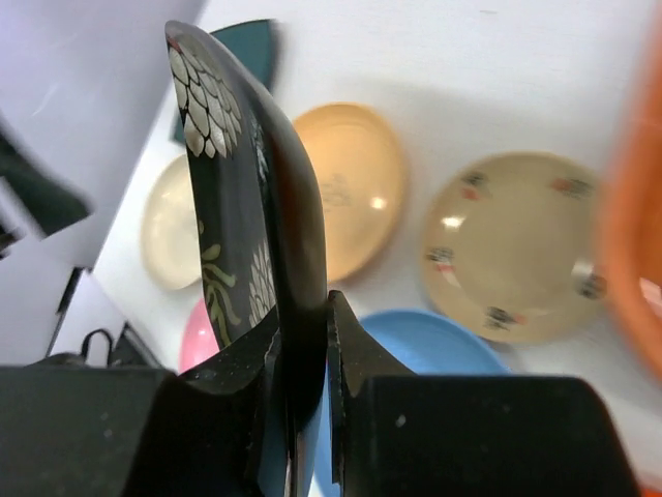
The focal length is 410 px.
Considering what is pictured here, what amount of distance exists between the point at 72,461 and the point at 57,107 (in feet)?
2.55

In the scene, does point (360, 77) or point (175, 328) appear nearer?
point (360, 77)

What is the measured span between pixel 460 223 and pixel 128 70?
0.63 meters

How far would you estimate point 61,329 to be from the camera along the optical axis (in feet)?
2.50

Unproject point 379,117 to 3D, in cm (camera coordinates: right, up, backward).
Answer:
(4.7, 13.7, -40.3)

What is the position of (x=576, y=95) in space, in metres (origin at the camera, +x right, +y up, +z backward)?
(0.197, 0.127, -0.321)

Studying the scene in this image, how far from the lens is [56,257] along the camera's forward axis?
0.73 m

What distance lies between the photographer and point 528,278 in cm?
31.5

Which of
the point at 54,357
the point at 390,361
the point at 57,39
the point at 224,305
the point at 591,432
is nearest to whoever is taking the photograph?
the point at 591,432

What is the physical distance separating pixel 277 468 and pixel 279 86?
0.52m

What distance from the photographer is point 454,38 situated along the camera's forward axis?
1.295ft

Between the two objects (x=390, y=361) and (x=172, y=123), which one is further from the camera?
(x=172, y=123)

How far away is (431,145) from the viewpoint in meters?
0.39

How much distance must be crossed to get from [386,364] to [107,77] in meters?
0.77

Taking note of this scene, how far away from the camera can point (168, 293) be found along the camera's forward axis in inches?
23.24

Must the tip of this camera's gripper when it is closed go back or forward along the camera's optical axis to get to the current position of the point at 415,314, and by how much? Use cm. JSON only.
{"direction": "forward", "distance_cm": 19.1}

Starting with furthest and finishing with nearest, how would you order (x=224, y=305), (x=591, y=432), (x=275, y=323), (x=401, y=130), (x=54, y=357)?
(x=54, y=357) → (x=401, y=130) → (x=224, y=305) → (x=275, y=323) → (x=591, y=432)

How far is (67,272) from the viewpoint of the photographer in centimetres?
75.7

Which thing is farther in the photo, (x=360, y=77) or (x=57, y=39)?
(x=57, y=39)

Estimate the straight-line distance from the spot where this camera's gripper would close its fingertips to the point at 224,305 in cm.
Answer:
8.9

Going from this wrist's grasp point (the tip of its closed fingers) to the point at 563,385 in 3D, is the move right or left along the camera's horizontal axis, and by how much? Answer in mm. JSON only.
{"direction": "right", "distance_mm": 26}

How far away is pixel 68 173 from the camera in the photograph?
0.69 m

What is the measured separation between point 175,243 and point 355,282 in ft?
1.03

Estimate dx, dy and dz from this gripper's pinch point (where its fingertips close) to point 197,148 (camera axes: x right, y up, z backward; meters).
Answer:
(-0.065, 0.073, -0.065)

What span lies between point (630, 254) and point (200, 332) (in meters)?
0.46

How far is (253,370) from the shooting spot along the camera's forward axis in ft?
0.25

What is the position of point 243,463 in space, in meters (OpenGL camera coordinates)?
(-0.014, -0.033, -0.064)
